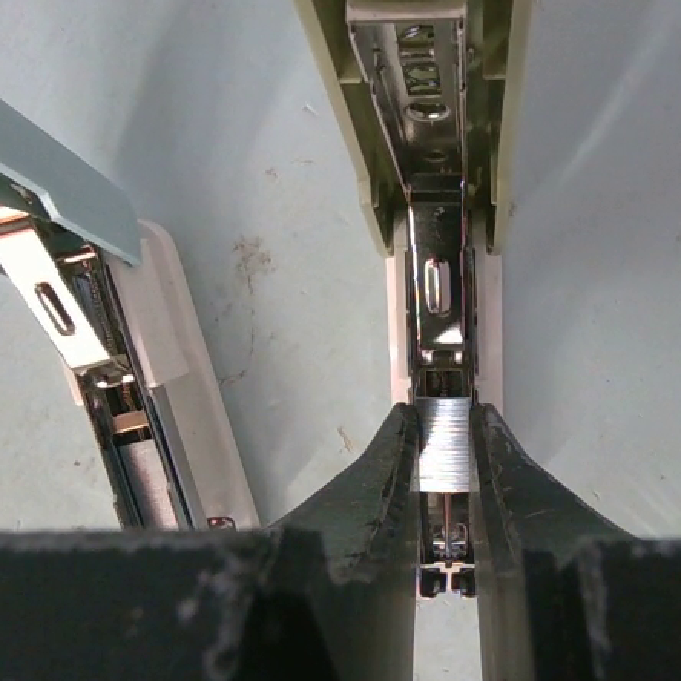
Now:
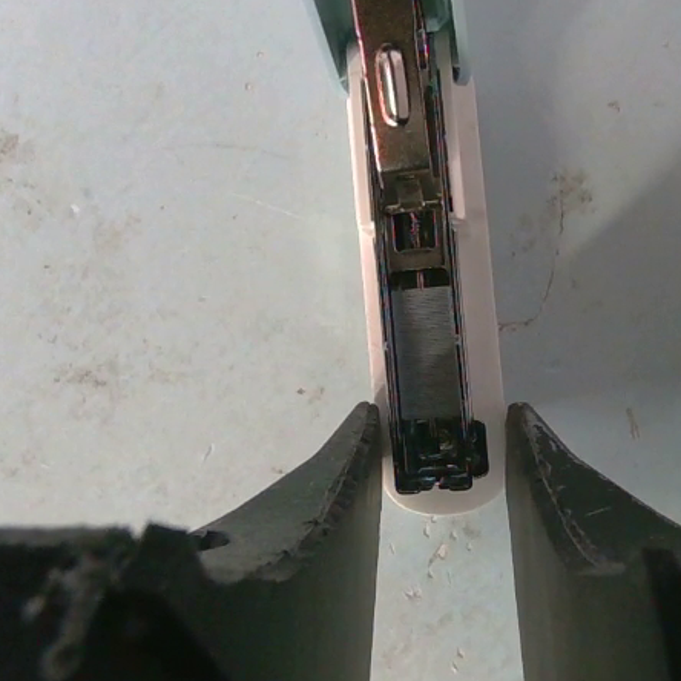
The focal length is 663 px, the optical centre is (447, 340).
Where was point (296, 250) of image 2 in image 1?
[39, 350]
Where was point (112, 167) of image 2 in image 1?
out of view
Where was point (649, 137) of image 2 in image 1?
[307, 195]
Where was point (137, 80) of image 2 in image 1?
out of view
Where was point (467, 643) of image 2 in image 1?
hidden
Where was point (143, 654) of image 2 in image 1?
on the gripper
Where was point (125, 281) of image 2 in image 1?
out of view
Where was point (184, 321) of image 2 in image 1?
out of view
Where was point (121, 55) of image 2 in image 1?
out of view
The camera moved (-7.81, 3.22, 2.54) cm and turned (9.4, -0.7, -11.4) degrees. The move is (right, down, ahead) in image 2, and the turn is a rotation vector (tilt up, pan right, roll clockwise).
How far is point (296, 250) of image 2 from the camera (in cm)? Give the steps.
Same point in image 1: (39, 350)
Lens distortion: small
Corrected for the turn = (39, 350) rotated by (-9.4, 0.7, 11.4) degrees = (43, 378)
Shift in x = 43 − 296 = -253 px
Pixels from centre = 43 − 447 = -404 px
Depth = (focal length × move right − pixels from centre × move ahead) ÷ shift = (663 × (-7.81) − (-404) × 2.54) ÷ (-253) = (-5178.03 − (-1026.16)) ÷ (-253) = -4151.87 ÷ (-253) = 16.4 cm
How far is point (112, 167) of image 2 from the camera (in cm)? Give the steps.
Same point in image 1: out of view, so can't triangulate
Estimated depth ≈ 16.4 cm
